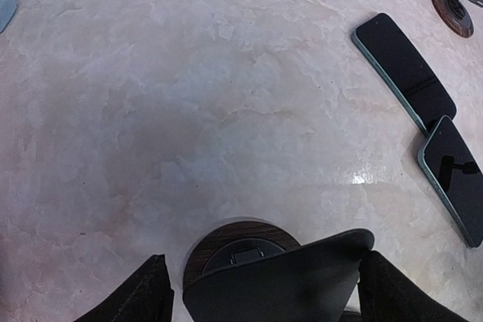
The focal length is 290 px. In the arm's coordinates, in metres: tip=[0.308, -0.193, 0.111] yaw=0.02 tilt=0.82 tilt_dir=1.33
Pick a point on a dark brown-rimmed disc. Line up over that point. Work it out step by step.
Dark brown-rimmed disc: pixel (458, 21)
Going straight down, the gripper lands at: (264, 269)
Error right in the image ~ 0.333 m
Error up in the image ~ 0.273 m
Image right, in the arm's axes = (cos(yaw), sin(yaw)) = (cos(0.02), sin(0.02)) = (1.000, 0.020)
Image up, in the arm's axes = (-sin(yaw), cos(yaw)) = (-0.020, 1.000)
Move = error right * image right + error up * image up = 0.333 * (1.000, 0.020) + 0.273 * (-0.020, 1.000) = (0.328, 0.280) m
Goal = tip + move = (0.308, -0.193) + (0.328, 0.280) = (0.636, 0.087) m
Distance to move = sqrt(0.328**2 + 0.280**2) = 0.431 m
Lined up already (within 0.02 m)? 0.431 >= 0.02, so no
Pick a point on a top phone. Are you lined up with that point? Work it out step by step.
Top phone: pixel (378, 37)
Going straight down, the gripper lands at: (264, 269)
Error right in the image ~ 0.154 m
Error up in the image ~ 0.194 m
Image right, in the arm's axes = (cos(yaw), sin(yaw)) = (cos(0.02), sin(0.02)) = (1.000, 0.020)
Image up, in the arm's axes = (-sin(yaw), cos(yaw)) = (-0.020, 1.000)
Move = error right * image right + error up * image up = 0.154 * (1.000, 0.020) + 0.194 * (-0.020, 1.000) = (0.150, 0.197) m
Goal = tip + move = (0.308, -0.193) + (0.150, 0.197) = (0.458, 0.004) m
Distance to move = sqrt(0.150**2 + 0.197**2) = 0.248 m
Lined up (within 0.02 m)? 0.248 >= 0.02, so no
